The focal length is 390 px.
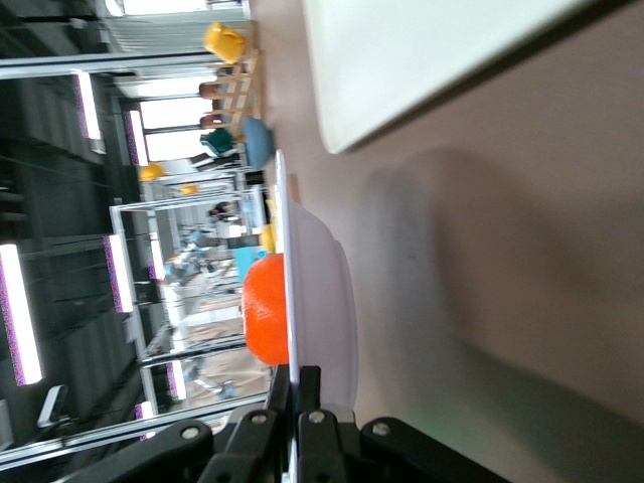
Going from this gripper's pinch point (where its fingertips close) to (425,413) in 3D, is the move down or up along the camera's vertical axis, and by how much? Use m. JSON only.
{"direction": "down", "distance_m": 0.060}

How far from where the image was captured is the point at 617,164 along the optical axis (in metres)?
0.112

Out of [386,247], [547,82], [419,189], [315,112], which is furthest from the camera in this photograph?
[315,112]

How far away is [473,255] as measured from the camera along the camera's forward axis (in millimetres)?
190

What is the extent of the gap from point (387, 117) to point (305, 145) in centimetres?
33.2

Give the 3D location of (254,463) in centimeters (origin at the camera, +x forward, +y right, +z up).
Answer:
(8.9, -1.6, -5.1)

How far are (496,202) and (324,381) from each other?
4.18 inches

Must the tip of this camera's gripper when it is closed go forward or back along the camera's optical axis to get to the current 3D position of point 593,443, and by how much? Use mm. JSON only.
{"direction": "back", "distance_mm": 28}

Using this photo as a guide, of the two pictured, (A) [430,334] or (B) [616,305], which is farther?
(A) [430,334]

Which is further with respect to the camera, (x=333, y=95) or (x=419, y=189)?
(x=333, y=95)

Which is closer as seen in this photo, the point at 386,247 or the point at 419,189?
the point at 419,189

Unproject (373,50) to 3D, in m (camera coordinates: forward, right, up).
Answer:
(0.262, 0.033, 0.130)

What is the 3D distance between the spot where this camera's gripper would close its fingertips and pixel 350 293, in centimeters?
4.9

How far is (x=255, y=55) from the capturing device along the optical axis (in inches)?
35.14

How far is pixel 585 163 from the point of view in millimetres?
123

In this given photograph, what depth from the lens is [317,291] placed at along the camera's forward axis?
171mm

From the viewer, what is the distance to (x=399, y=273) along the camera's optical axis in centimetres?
28.2

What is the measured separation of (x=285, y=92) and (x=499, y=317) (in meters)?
0.593

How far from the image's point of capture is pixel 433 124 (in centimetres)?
20.9

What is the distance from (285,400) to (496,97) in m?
0.143

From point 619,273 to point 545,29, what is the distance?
0.266 ft

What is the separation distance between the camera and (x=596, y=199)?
12.1 cm

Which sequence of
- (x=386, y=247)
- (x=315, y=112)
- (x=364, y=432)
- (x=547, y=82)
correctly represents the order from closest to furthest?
(x=364, y=432), (x=547, y=82), (x=386, y=247), (x=315, y=112)

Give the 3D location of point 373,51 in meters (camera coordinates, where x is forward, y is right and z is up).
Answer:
(0.262, 0.033, 0.130)

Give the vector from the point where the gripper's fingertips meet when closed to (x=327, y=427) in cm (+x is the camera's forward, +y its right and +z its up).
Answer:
(-5.2, 1.2, 0.7)

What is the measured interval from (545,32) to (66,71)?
1.393 m

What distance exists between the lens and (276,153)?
92.0 cm
